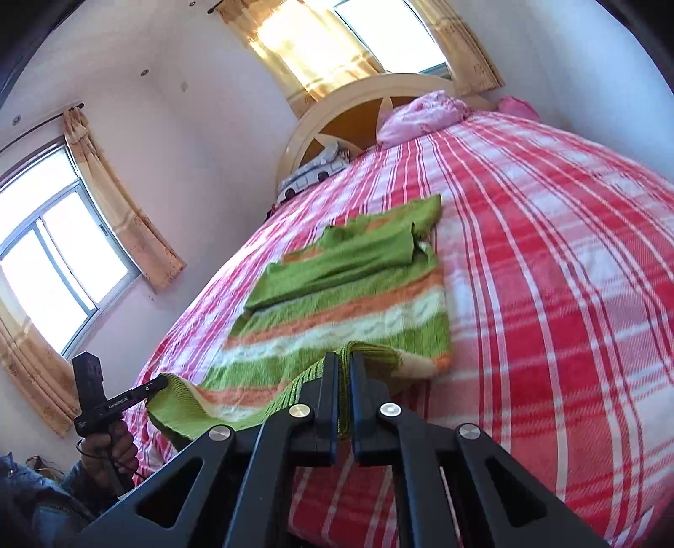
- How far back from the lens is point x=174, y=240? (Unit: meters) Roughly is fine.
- 1.68 meters
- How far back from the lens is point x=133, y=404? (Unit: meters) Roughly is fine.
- 0.23 meters
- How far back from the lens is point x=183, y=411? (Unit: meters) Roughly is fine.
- 0.25 meters
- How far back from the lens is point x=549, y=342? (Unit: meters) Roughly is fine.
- 0.15 meters
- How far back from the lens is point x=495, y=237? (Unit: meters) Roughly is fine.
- 0.28 meters
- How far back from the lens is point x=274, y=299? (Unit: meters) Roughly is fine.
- 0.46 meters
